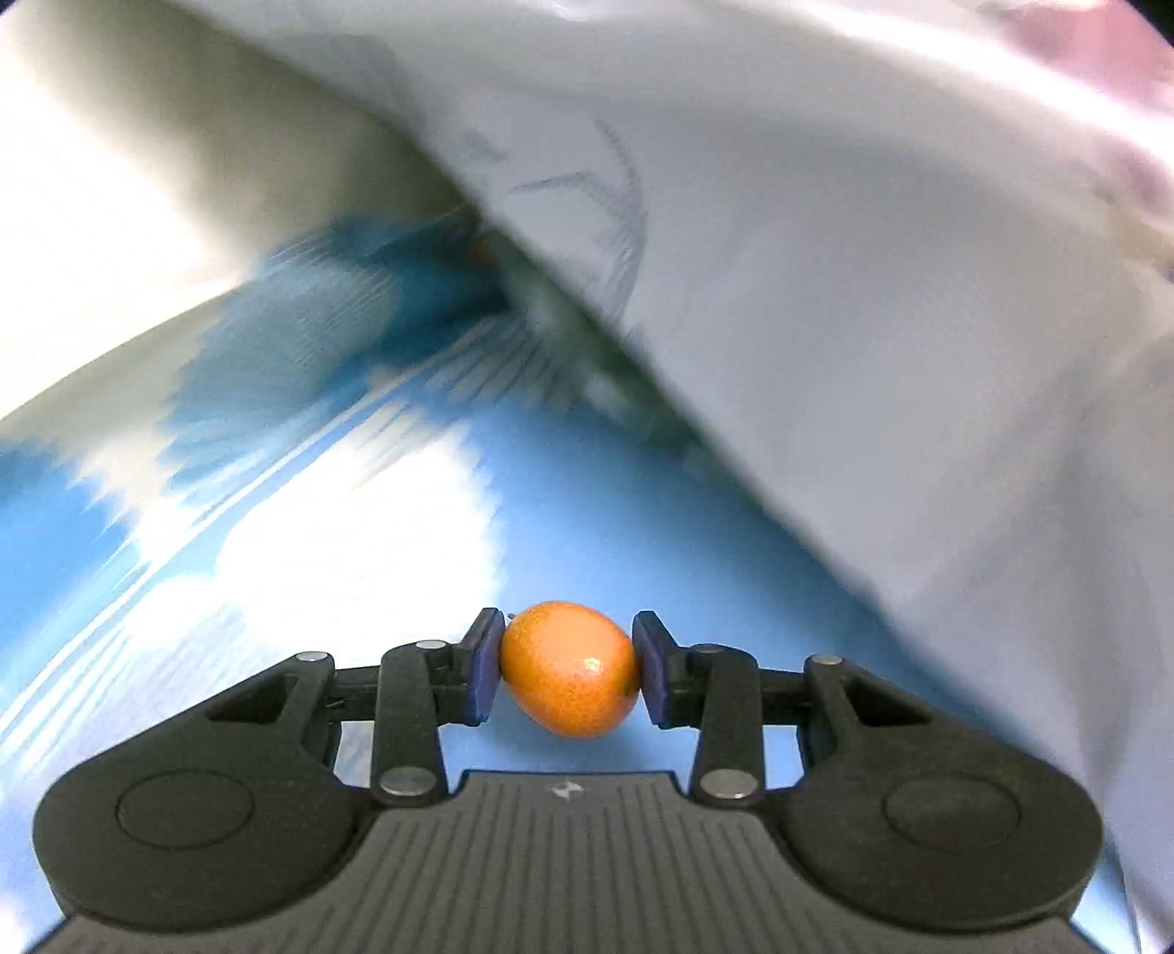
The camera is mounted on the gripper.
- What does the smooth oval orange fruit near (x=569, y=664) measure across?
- 3.3 cm
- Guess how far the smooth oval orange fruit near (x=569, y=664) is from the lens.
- About 11.1 cm.
